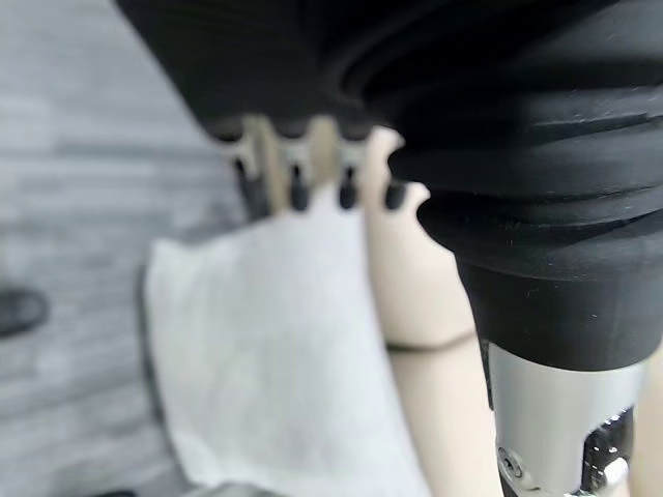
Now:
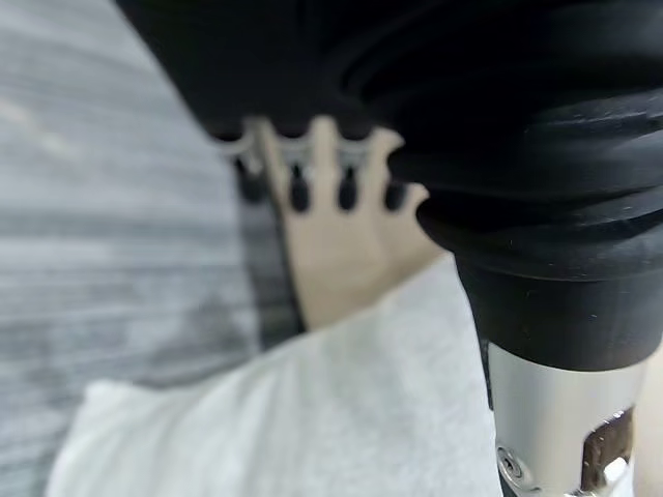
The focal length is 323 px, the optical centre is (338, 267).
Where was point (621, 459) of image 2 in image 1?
on the gripper
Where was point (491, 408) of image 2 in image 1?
on the gripper
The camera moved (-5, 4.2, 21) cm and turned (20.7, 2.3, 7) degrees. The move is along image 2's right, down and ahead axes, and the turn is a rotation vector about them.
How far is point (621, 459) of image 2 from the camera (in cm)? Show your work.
Same point in image 1: it moves with the camera, so can't triangulate
Estimated depth ~ 8.3 cm
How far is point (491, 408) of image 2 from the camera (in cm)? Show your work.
Same point in image 1: it moves with the camera, so can't triangulate
Estimated depth ~ 9.7 cm
